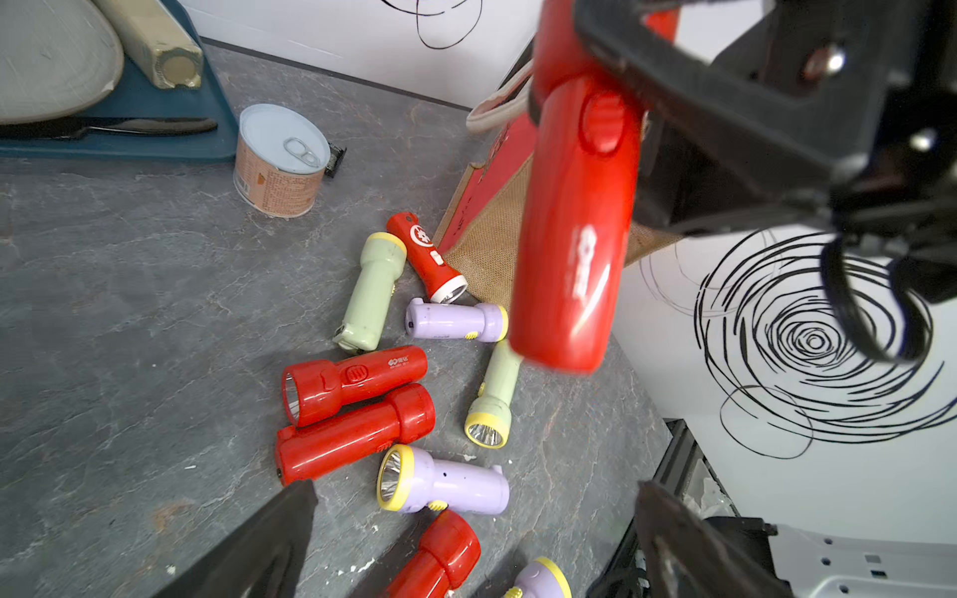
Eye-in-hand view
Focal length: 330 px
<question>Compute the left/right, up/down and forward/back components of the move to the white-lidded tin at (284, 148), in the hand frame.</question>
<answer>174 mm left, then 68 mm up, then 271 mm forward</answer>
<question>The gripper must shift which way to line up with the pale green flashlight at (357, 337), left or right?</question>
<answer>Left</answer>
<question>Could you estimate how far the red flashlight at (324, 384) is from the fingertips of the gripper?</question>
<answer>194 mm</answer>
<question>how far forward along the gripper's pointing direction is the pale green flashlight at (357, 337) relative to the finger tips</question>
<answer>191 mm</answer>
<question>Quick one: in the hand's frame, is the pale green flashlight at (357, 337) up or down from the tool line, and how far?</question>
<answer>73 mm down</answer>
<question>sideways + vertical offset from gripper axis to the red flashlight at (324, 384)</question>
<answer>114 mm left, then 78 mm down</answer>
